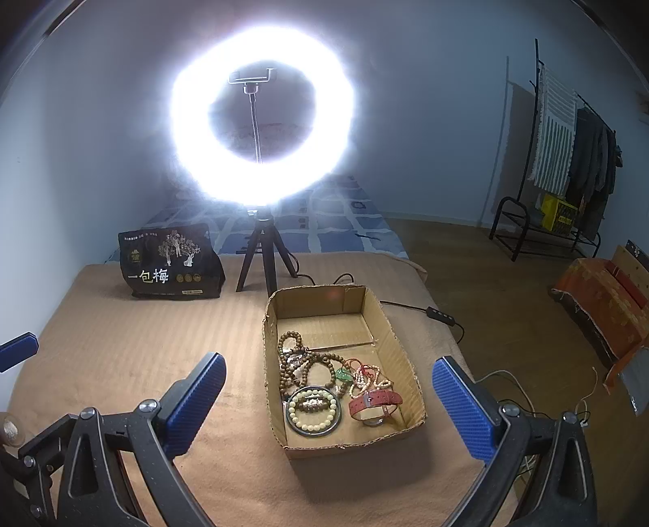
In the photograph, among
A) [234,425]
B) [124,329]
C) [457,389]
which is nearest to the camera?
[457,389]

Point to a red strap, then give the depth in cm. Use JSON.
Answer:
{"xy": [375, 403], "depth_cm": 24.8}

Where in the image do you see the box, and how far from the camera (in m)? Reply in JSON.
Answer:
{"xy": [406, 361], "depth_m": 0.303}

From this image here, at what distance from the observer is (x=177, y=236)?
410mm

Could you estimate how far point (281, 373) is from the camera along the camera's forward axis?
0.336 metres

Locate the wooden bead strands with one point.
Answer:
[308, 359]

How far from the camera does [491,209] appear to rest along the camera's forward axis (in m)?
1.708

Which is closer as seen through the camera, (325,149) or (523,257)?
(325,149)

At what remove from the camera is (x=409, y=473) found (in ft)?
0.742

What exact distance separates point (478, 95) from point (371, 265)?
173.4 centimetres

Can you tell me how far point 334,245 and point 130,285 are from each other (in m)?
0.543

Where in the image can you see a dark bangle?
(293, 426)

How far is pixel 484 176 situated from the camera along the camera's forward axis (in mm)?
1554

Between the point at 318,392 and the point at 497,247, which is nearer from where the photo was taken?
the point at 318,392

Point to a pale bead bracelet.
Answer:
(312, 410)

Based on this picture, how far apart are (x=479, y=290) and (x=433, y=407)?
1001mm

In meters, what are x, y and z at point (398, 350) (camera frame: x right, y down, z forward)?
(0.098, 0.093, 0.323)

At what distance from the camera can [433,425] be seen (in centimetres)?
27.9

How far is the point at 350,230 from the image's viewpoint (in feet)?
2.589

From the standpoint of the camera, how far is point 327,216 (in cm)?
88.4

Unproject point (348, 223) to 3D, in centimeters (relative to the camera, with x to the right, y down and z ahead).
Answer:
(7.4, -19.7, 83.6)

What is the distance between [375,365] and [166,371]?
0.333 m
